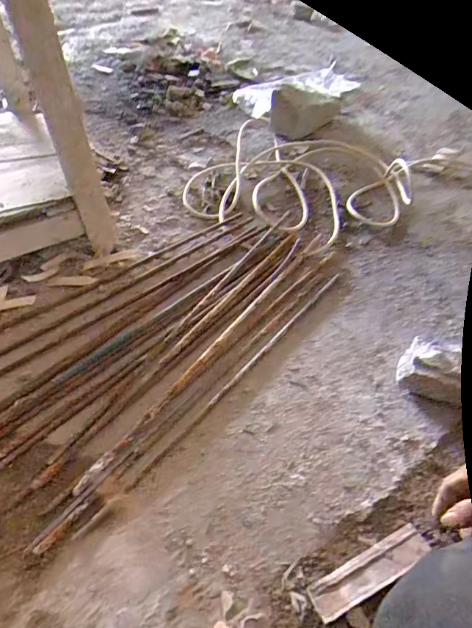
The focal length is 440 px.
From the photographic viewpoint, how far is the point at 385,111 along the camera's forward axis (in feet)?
4.171

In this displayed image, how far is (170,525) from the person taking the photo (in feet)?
1.877

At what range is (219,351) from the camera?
731 millimetres

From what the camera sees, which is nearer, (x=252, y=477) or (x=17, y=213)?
(x=252, y=477)

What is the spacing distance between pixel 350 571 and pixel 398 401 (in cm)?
26.0

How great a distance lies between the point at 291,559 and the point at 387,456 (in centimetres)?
19.8

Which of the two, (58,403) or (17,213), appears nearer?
(58,403)

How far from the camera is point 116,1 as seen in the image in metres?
2.051

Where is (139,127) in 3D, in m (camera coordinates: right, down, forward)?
(-0.281, -0.541, 1.273)

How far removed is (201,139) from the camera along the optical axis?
1.212 m

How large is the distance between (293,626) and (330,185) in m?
0.862

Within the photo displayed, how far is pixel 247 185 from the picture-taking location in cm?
107.0

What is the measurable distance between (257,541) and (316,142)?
3.137ft

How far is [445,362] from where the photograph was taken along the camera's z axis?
651 millimetres

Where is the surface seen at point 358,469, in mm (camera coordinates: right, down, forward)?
(172, 218, 617)

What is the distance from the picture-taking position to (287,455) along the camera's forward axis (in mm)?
631

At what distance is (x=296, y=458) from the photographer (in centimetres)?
62.8

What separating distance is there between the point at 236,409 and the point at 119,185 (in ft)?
2.177

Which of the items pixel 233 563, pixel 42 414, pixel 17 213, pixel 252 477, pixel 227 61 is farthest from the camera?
pixel 227 61

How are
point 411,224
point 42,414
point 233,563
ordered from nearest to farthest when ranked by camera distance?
point 233,563 → point 42,414 → point 411,224

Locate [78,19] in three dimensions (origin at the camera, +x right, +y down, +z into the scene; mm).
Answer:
(-684, -1284, 1913)

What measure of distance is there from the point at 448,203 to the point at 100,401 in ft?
2.817

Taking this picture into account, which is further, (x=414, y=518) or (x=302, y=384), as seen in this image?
(x=302, y=384)
